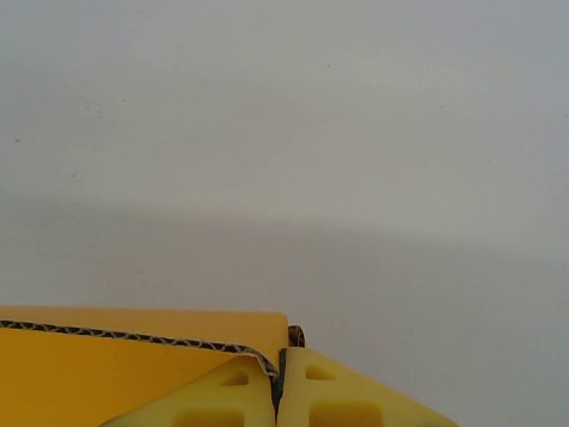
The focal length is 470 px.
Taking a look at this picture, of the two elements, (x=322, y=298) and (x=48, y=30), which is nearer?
(x=322, y=298)

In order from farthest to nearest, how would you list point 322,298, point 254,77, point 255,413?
point 254,77, point 322,298, point 255,413

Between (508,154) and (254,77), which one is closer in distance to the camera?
(508,154)

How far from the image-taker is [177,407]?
0.071 metres

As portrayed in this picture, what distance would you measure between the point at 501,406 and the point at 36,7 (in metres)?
0.443

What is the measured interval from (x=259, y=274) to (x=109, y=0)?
28.9 centimetres

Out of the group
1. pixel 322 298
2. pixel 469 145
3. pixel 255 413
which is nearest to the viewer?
pixel 255 413

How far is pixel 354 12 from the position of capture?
33.5cm

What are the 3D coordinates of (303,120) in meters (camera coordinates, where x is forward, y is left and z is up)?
(0.287, -0.011, 0.057)

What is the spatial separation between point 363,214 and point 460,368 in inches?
3.41

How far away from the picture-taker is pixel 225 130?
290mm

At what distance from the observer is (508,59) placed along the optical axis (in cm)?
29.3

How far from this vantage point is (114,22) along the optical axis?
0.365 metres

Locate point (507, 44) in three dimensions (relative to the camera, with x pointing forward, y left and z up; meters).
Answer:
(0.299, -0.143, 0.108)

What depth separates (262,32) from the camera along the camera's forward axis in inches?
13.22

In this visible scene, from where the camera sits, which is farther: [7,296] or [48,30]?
[48,30]

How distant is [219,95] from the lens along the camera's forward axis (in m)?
0.307

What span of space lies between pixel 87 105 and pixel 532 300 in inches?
11.51

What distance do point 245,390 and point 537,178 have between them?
22.3 centimetres

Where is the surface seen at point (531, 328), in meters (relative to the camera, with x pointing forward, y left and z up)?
(0.207, -0.108, -0.050)

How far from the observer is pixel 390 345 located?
8.31 inches

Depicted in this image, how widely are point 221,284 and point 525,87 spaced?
0.694ft

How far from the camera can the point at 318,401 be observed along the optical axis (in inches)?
2.86
